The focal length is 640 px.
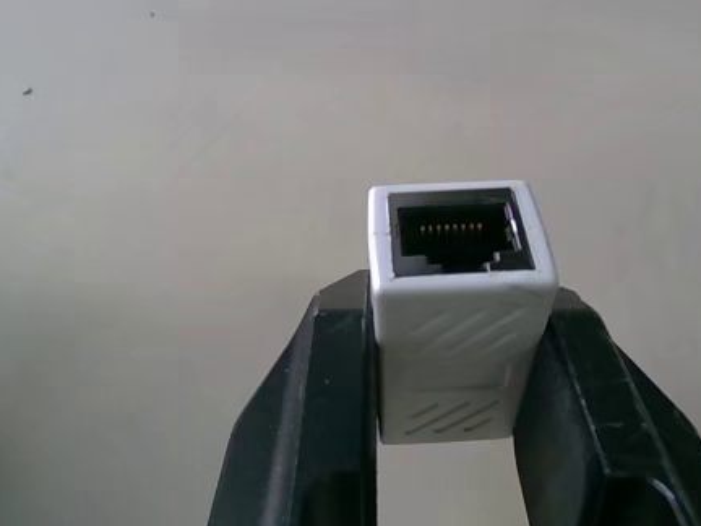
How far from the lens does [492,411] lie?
8.5cm

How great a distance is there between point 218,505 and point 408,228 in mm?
39

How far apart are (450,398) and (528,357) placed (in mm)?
12

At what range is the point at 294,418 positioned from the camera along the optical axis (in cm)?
6.6

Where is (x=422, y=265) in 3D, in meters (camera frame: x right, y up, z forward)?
(0.008, 0.000, 0.074)

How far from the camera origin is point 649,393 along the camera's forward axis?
0.066 m

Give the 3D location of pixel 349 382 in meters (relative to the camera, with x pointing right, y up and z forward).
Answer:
(0.000, -0.013, 0.069)

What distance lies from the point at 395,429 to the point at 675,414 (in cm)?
3.6

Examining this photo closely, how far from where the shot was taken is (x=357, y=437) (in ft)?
0.206

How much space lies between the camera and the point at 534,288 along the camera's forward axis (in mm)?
71

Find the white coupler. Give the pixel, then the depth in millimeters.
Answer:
(460, 306), 73 millimeters

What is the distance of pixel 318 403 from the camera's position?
0.066 metres

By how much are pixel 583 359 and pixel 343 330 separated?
0.091ft

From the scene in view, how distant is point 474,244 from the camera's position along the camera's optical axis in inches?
3.20

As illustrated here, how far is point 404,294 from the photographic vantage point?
2.81 inches
